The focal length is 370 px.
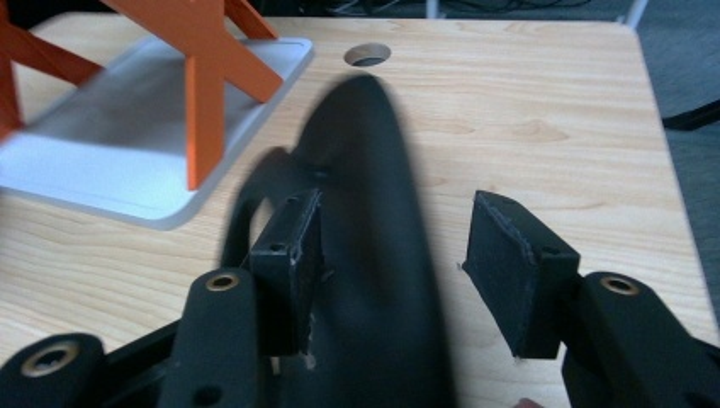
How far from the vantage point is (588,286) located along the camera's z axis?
6.5 cm

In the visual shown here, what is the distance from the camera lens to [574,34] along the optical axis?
0.361 metres

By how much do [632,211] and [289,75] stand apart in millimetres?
304

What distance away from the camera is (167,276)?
23.6 centimetres

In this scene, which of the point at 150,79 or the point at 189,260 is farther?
the point at 150,79

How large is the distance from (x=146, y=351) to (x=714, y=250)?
1158 mm

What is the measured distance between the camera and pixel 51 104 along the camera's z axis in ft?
1.308

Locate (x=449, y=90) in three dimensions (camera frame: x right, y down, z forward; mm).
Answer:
(80, -100, 328)

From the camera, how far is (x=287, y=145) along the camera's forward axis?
0.308 meters

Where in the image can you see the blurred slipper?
(374,255)

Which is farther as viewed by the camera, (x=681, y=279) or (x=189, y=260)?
(x=189, y=260)

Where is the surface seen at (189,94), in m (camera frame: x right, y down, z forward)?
(-0.116, -0.075, 0.251)

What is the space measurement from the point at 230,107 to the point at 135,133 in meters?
0.088

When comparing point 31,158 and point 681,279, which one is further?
point 31,158

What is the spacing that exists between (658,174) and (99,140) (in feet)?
1.453

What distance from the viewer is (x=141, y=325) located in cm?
21.5

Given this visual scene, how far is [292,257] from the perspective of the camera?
7.1 centimetres

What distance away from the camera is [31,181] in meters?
0.304
